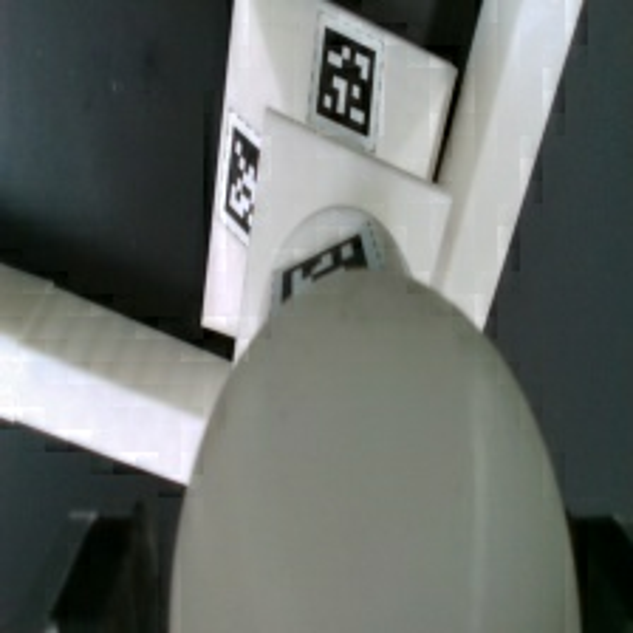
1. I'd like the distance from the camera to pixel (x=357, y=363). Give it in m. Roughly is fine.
Estimated at 0.06 m.
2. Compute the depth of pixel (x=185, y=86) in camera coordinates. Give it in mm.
177 mm from the camera.
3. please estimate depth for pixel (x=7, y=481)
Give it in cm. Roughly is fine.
Approximately 22 cm.
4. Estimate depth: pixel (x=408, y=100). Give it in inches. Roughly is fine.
Roughly 7 in from the viewpoint.
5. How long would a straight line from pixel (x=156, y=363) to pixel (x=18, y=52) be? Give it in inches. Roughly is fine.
My estimate is 3 in.
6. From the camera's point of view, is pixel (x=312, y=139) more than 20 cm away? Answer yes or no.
no
